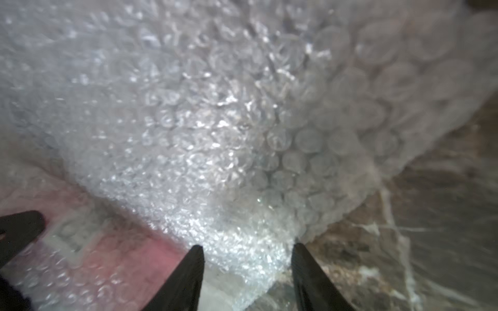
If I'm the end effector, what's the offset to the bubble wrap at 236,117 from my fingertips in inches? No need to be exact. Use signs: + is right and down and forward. [+0, -3, +1]
